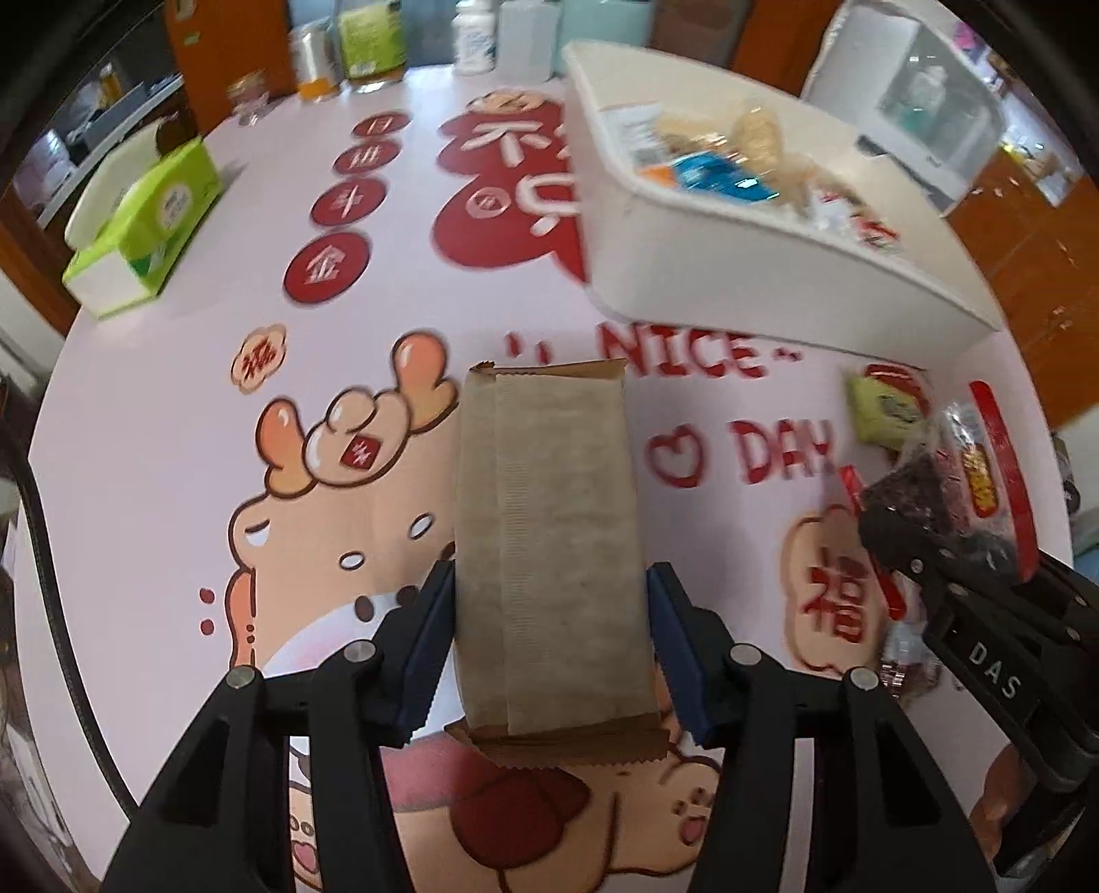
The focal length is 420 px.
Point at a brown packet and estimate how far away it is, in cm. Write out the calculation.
Location: (547, 540)
Edge pixels: (457, 574), (641, 553)
Span in the image = √((641 - 457)² + (574 - 553)²) = 185 px
True span ≈ 4.9 cm
Distance = focal length × true span / span in the image = 420 × 4.9 / 185 = 11.1 cm
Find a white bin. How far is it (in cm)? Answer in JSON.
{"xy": [670, 255], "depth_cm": 15.1}
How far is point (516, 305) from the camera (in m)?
0.199
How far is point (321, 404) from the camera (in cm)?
17.3
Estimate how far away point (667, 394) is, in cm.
19.0
